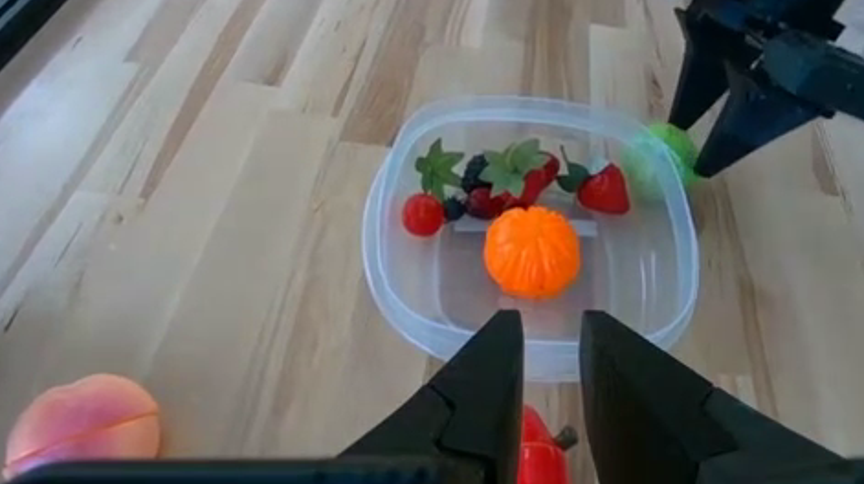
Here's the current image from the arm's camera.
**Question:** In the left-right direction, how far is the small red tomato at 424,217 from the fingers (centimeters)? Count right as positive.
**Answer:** -5.9

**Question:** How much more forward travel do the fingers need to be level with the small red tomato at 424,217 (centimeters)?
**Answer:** 23.0

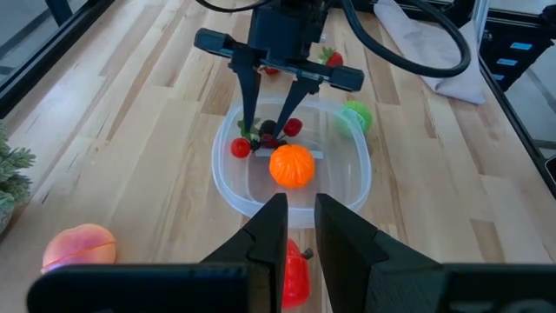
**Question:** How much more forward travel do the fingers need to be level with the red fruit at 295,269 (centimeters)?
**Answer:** 10.5

